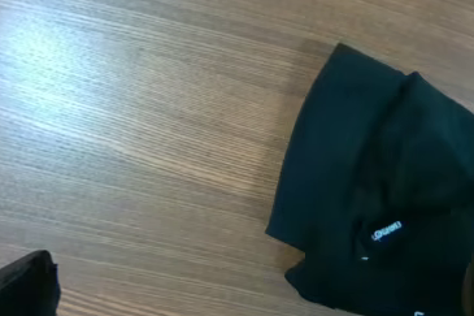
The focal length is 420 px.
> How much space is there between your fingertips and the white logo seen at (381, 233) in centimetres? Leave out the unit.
30.6
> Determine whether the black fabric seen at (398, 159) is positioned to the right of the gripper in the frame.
yes
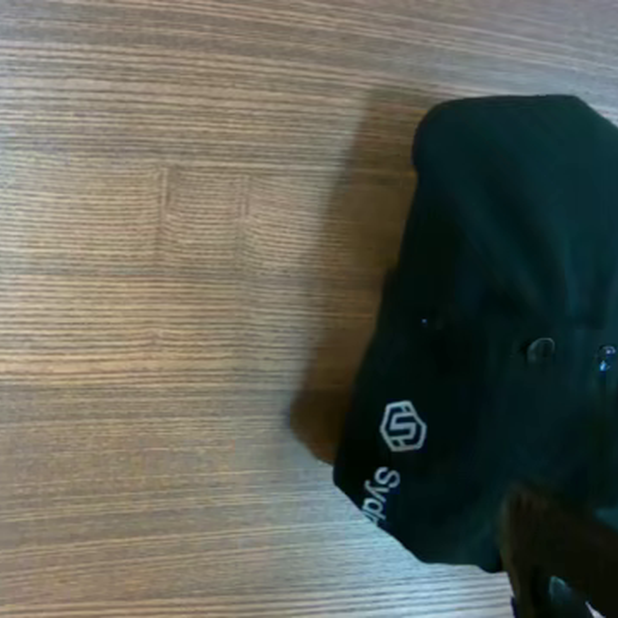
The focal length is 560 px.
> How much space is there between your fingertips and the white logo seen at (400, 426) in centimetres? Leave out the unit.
17.2
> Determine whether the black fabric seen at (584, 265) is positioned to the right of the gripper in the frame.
yes
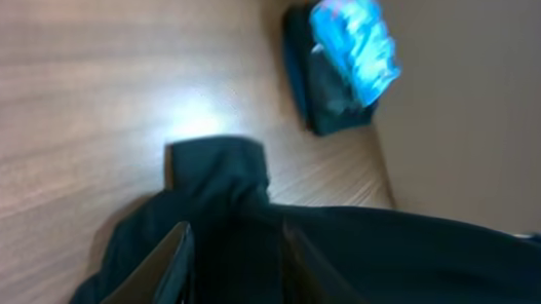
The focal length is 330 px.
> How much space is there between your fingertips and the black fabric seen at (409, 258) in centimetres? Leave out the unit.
23.3
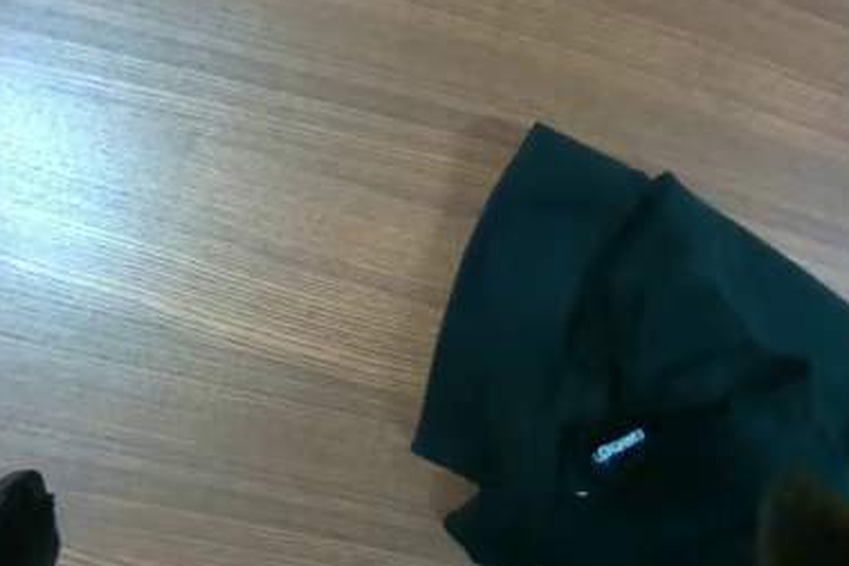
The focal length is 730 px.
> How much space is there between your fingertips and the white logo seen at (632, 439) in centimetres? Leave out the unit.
28.9
